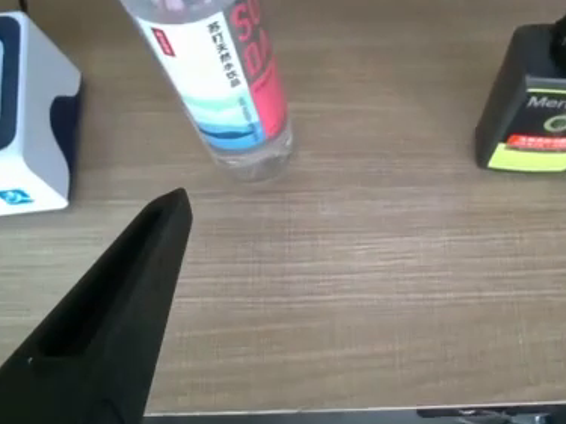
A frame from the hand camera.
Between the counter located at x=359, y=320 and the black bottle located at x=563, y=94, the distance is 16.7cm.
Of the counter located at x=359, y=320 and the black bottle located at x=563, y=94, nearest the camera position is the black bottle.
The camera's distance to the point at x=298, y=130 comes out to 35.4cm.
The camera depth at the point at x=35, y=11 is 42.7cm.
Between the point at x=366, y=29 and the point at x=522, y=284, the object deeper in the scene is the point at x=366, y=29.
The range from the camera to the point at x=98, y=11 is 42.1cm.
